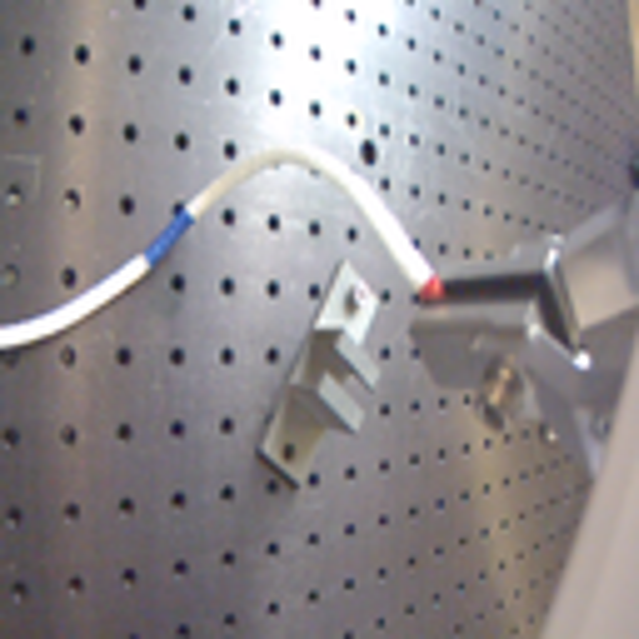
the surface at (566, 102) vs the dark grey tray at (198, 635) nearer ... No dark grey tray visible.
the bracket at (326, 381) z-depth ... 23.7 cm.
